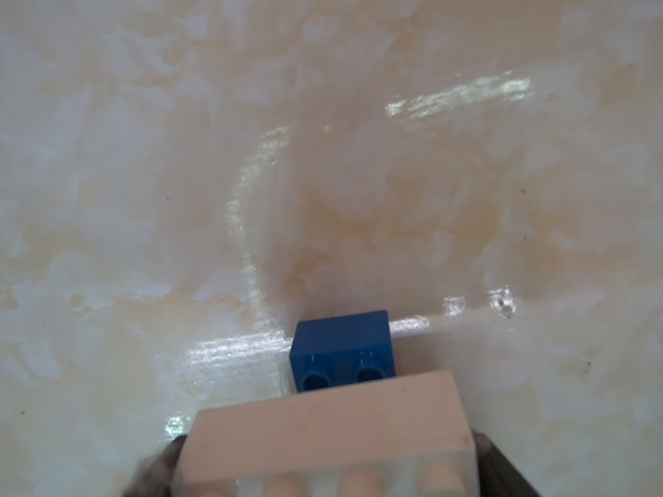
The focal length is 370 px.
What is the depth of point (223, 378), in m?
0.14
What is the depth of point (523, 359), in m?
0.13
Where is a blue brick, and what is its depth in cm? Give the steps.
Location: (340, 350)
Edge pixels: (290, 358), (391, 344)
Apparent span = sqrt((391 - 290)^2 + (358 - 344)^2) = 102 px
Physical span: about 3.1 cm
Depth = focal length * physical span / apparent span = 370 * 3.1 / 102 = 11.2 cm
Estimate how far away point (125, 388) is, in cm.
14.7
